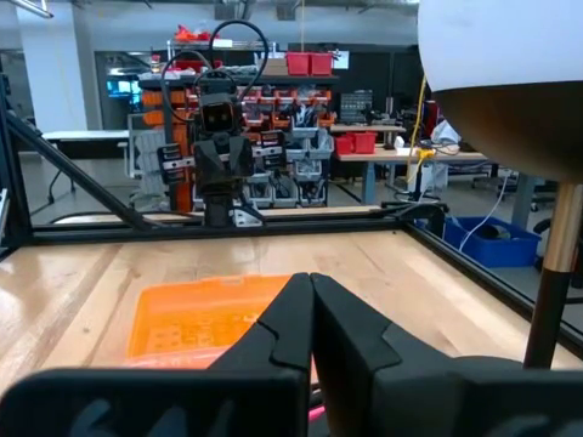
Input: What is the distance between the spot at 326,187 and the spot at 270,264, measured point to point? Report lengths in feet.
Output: 6.0
Input: Give me the depth of the spot at 270,90. Report lengths in feet.
Output: 7.5
Input: camera to the spot at 490,85 distance pls
Report lengths in feet.
Output: 0.6
Input: How far is the spot at 326,187 from where the picture was taken? Report lengths in feet.
Output: 8.0
